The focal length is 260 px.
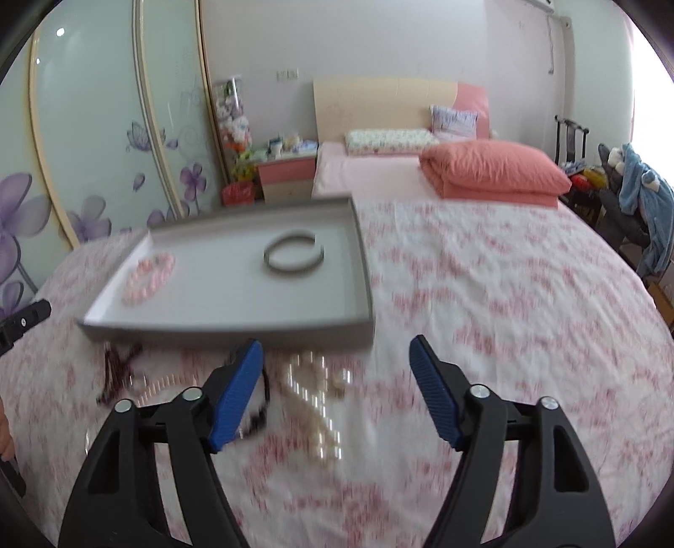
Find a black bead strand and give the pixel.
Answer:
(261, 417)

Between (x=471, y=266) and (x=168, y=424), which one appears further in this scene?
(x=471, y=266)

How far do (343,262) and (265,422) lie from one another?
17.1 centimetres

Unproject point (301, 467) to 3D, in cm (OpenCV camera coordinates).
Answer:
(-2.1, 11.5, 12.2)

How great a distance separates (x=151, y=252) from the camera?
32.8cm

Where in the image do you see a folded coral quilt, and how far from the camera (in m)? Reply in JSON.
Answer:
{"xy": [492, 169], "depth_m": 0.888}

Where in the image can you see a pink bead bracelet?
(148, 278)

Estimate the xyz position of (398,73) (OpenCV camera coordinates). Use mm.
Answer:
(496, -1610, 1599)

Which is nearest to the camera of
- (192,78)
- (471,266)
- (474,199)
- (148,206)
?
(471,266)

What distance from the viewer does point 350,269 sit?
0.845 feet

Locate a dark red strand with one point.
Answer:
[119, 371]

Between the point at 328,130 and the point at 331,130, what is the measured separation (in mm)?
21

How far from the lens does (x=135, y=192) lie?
1.041 metres

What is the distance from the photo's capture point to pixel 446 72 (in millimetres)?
1544

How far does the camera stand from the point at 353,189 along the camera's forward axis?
120.1cm

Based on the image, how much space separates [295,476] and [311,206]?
29.8 centimetres

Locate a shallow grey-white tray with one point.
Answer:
[361, 269]

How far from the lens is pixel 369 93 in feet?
5.501

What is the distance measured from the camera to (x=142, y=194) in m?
1.104

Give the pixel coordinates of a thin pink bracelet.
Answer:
[160, 385]

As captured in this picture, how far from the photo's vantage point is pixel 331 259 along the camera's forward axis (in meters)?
0.273

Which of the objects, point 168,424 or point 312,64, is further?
point 312,64

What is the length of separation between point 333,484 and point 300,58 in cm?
232.4
